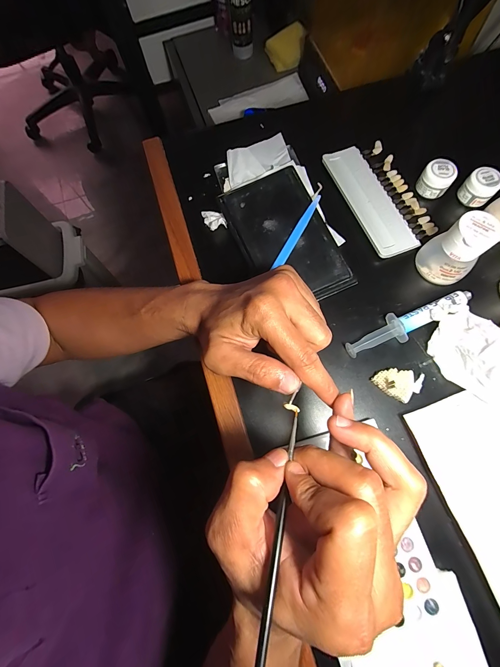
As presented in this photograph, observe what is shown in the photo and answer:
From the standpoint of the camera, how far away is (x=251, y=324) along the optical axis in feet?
0.651

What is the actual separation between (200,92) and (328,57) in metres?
0.467

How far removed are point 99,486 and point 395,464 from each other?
1.043 feet

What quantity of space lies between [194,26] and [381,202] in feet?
2.837

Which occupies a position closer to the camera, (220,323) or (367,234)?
(220,323)

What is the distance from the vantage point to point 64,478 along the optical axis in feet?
0.869

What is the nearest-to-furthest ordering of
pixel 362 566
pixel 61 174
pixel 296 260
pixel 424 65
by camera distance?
pixel 362 566 → pixel 296 260 → pixel 424 65 → pixel 61 174

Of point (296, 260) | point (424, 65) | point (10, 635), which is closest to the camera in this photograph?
point (10, 635)

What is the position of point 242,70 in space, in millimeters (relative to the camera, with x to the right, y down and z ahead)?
(-22, -739, 818)

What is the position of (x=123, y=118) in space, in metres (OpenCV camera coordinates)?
(-0.629, -1.074, 1.450)

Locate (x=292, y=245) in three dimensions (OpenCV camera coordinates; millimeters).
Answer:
(45, -91, 304)

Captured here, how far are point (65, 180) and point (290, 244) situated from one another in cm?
165.5

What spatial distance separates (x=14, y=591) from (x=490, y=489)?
1.163 ft

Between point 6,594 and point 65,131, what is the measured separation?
2.025 meters

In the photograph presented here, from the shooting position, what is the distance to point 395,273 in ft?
1.040

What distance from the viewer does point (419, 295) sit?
0.306m

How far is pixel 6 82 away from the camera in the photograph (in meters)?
1.836

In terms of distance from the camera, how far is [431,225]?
322 mm

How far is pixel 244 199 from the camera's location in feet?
1.057

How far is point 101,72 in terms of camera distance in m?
1.518

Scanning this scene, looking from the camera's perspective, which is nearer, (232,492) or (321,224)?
(232,492)

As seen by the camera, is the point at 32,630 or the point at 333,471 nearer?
the point at 333,471

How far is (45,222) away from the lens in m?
0.807
